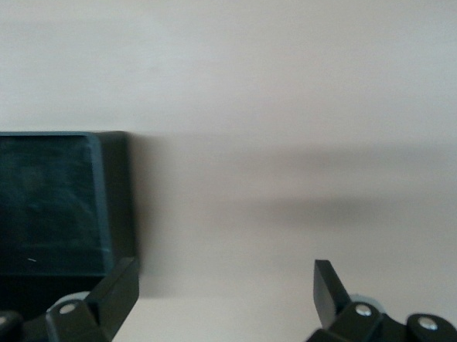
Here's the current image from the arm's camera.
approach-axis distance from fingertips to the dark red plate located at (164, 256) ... Not visible.
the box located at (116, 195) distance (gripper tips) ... 27.3 centimetres.
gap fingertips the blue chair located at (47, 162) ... Can't see any blue chair.
